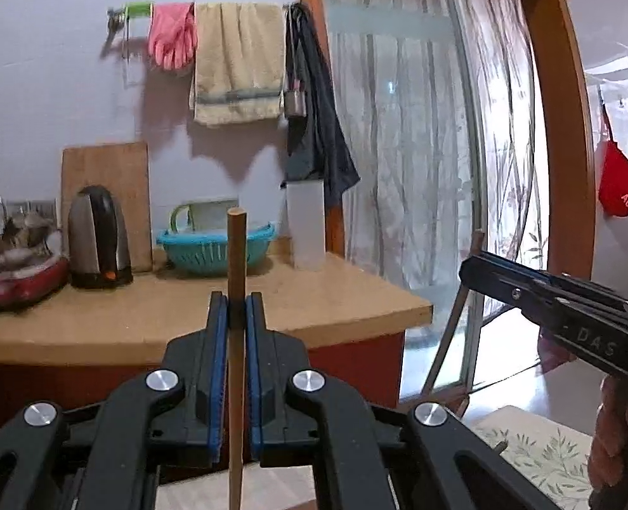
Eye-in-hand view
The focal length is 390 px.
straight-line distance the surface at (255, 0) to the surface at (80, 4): 0.55 m
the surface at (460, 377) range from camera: 1.69 m
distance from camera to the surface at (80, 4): 0.85 m
